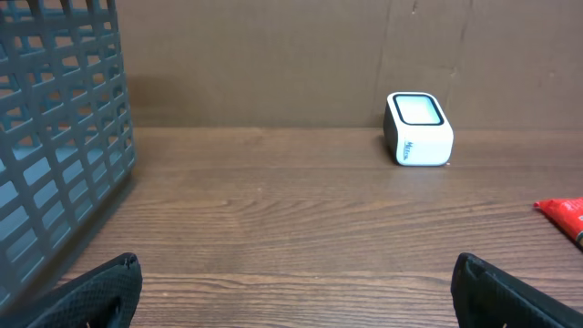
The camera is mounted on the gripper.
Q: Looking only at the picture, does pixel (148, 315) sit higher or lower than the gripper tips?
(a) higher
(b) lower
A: b
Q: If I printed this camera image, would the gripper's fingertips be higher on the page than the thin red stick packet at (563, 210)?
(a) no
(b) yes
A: a
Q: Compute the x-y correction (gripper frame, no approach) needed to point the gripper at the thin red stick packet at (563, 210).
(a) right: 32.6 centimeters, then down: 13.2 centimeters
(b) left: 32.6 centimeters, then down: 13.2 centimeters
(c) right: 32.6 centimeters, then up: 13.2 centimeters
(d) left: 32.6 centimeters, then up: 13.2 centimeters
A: a
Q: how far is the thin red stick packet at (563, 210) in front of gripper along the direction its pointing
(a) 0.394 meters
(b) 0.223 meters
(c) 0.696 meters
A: b
